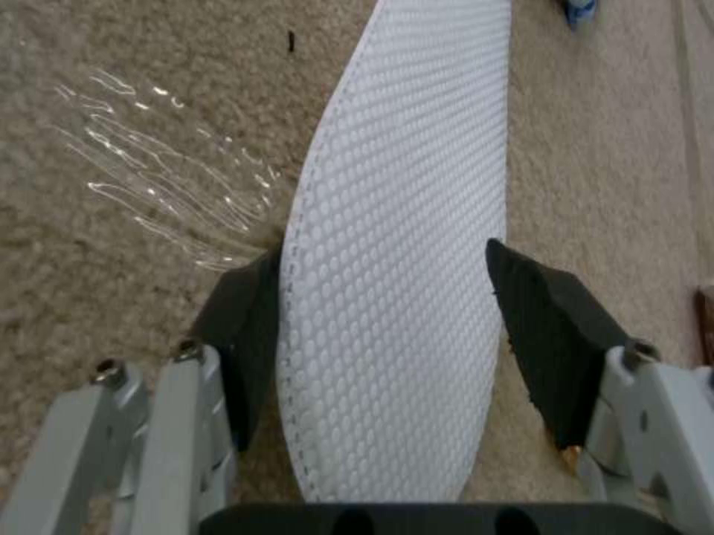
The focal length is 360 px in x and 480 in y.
Query: What's the z-distance of point (458, 126) from the camera? [centimeters]
Result: Roughly 17.0 centimeters
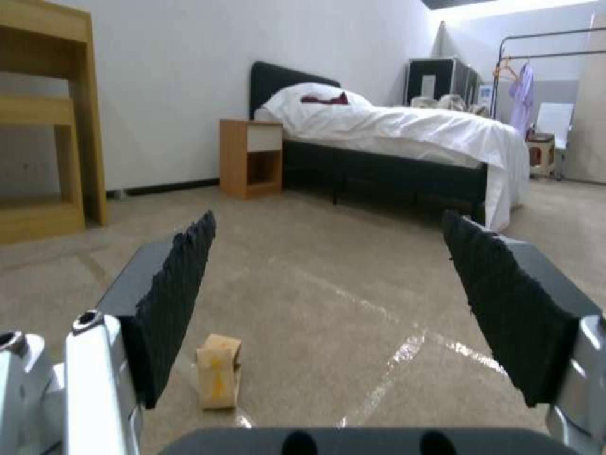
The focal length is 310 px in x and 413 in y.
Query: What's the z-distance of point (194, 155) from the camera? [centimeters]
Result: Roughly 250.0 centimeters
